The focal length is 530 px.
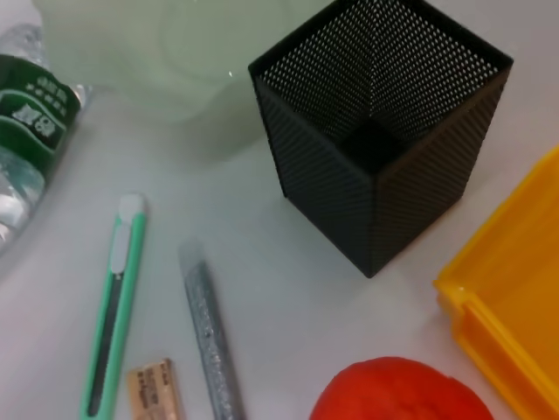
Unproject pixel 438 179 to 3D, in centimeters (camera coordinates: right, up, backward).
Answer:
(6.8, 1.4, -23.4)

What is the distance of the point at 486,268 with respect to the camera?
0.199m

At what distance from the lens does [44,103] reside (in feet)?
0.986

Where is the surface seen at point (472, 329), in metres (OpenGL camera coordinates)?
(0.076, -0.048, -0.216)

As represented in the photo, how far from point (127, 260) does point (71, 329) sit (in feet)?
0.151

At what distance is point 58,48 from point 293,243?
0.177 meters

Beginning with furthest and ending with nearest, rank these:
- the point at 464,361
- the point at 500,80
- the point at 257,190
the point at 257,190 → the point at 464,361 → the point at 500,80

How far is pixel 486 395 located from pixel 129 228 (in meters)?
0.203

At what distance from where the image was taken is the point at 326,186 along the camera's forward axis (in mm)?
230

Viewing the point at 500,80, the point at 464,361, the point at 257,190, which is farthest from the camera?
the point at 257,190

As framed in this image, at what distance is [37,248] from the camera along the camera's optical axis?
311 mm

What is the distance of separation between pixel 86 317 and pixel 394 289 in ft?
0.540

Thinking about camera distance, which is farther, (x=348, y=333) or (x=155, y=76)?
(x=155, y=76)

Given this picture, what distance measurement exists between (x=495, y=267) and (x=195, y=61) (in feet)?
0.801

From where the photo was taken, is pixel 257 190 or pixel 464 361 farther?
pixel 257 190

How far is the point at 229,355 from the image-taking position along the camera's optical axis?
263mm

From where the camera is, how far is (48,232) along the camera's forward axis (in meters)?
0.315

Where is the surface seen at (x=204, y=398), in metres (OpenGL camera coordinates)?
(-0.039, -0.091, -0.260)

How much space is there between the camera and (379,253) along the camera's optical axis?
25.4 centimetres

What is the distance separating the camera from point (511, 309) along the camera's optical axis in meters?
0.261

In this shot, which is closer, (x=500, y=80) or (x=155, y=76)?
(x=500, y=80)

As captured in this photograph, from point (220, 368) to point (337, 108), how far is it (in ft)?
0.477

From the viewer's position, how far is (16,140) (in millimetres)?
287
